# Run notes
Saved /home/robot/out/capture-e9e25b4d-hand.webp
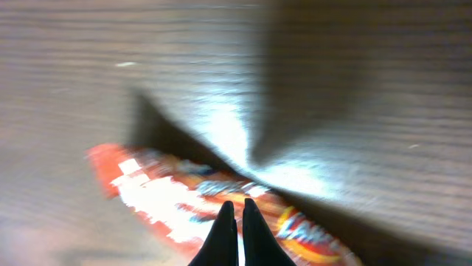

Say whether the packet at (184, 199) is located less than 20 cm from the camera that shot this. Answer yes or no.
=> yes
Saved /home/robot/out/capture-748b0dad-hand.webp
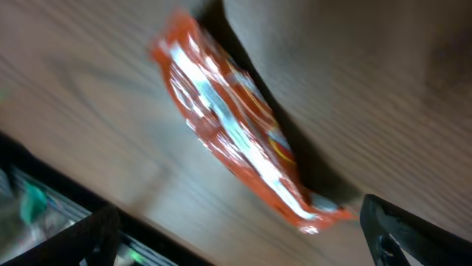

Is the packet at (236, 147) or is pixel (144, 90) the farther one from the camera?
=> pixel (144, 90)
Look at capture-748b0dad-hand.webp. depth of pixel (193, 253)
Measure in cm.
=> 30.7 cm
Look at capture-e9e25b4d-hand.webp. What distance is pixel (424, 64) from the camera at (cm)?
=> 7.5 cm
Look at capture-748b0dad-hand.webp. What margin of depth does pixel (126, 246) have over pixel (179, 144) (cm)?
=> 11.4 cm
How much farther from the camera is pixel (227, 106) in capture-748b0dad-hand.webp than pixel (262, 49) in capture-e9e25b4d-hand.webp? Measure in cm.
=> 5.5 cm
